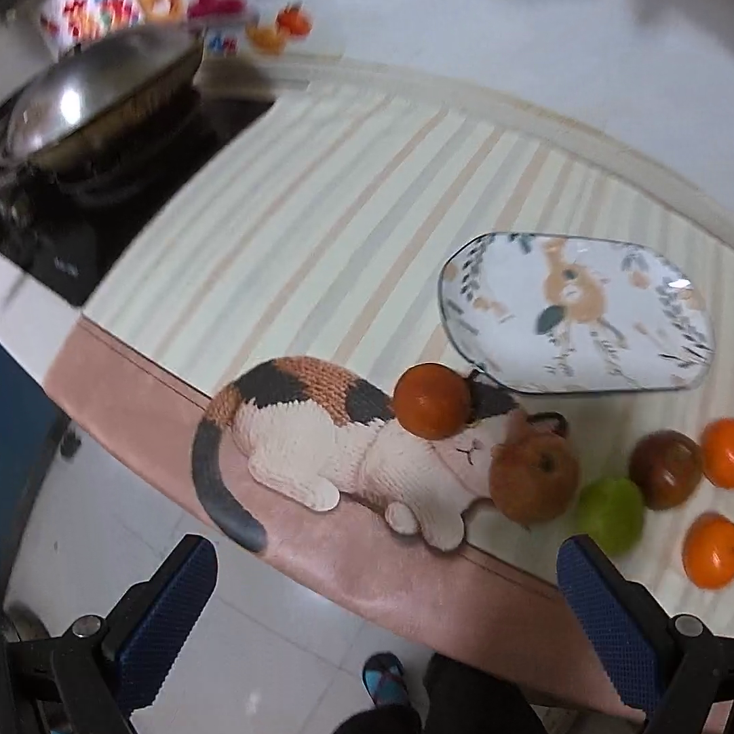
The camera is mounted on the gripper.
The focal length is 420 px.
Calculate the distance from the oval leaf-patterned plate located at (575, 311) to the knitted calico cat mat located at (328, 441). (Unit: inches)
9.7 in
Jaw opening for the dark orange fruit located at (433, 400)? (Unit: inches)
2.2 in
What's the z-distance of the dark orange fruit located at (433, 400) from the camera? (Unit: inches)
11.0 in
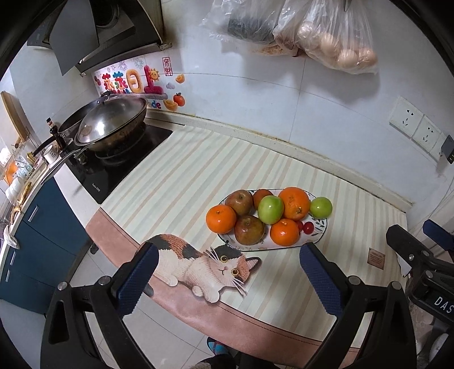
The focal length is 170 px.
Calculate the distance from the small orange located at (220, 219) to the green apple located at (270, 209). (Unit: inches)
4.0 in
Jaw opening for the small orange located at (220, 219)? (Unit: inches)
2.5 in
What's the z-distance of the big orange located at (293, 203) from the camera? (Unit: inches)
14.0 in
